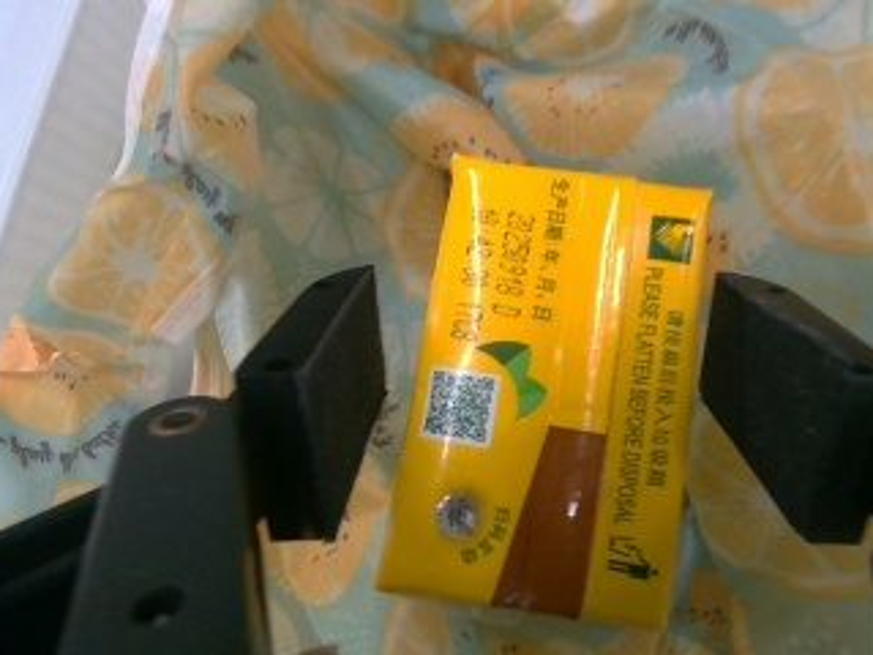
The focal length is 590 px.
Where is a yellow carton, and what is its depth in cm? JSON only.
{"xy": [536, 522], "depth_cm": 8.0}
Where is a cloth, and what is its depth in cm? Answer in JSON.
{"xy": [306, 102], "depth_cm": 14.4}
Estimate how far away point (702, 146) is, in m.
0.132
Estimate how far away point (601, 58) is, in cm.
16.6
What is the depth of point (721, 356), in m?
0.101
